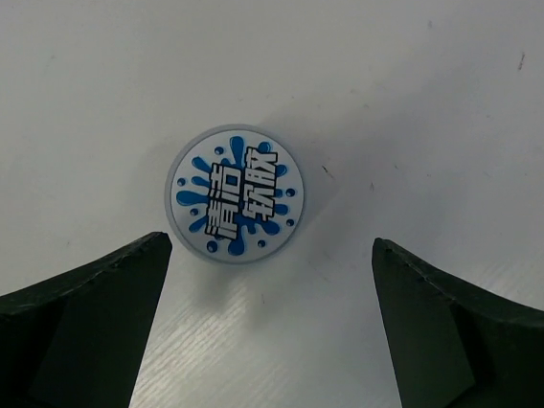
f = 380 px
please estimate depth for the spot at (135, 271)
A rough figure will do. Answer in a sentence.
From where the picture was taken, the spot at (135, 271) is about 12 cm away.
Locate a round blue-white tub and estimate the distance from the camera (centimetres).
(234, 193), 16 cm
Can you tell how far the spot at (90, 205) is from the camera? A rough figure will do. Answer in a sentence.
From the lens, the spot at (90, 205) is about 24 cm away.
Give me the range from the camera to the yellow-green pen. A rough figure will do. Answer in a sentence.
This photo doesn't show any yellow-green pen.
